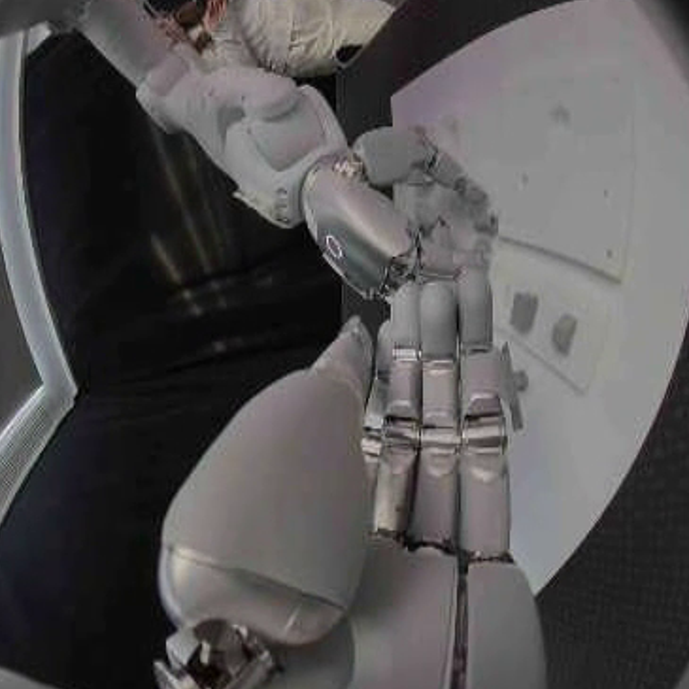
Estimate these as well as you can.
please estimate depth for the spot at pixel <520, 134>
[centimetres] Its depth is about 15.8 centimetres.
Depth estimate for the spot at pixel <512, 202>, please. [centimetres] Its depth is about 18.2 centimetres.
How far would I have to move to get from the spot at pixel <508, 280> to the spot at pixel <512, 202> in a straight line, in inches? I get 2.1 inches.
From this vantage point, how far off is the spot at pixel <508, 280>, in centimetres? Around 20.1 centimetres.
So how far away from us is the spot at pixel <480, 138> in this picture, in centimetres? The camera is 19.9 centimetres from the spot at pixel <480, 138>.
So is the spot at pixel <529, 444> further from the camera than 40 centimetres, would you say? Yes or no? No
